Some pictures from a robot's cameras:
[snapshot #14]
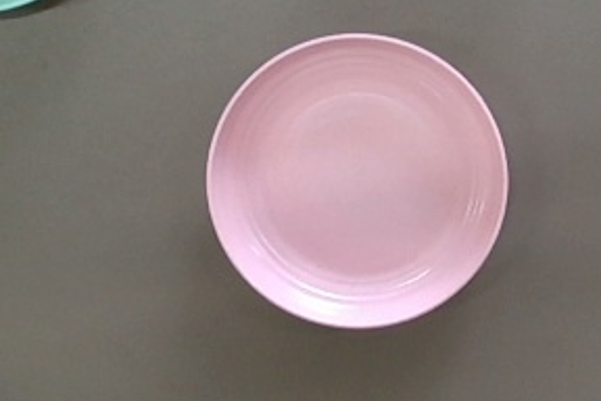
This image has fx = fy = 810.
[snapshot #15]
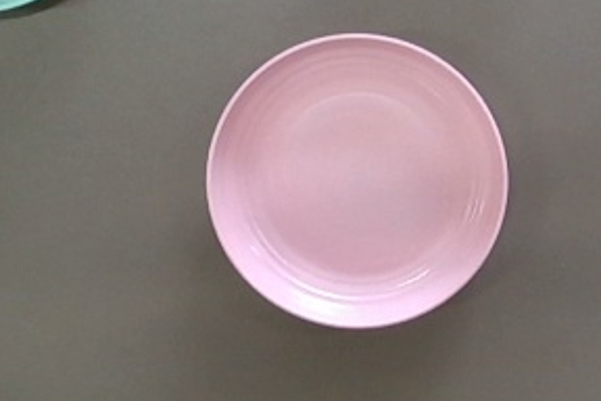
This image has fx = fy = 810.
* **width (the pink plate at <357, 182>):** 7.8 in
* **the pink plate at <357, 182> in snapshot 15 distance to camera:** 21.9 in
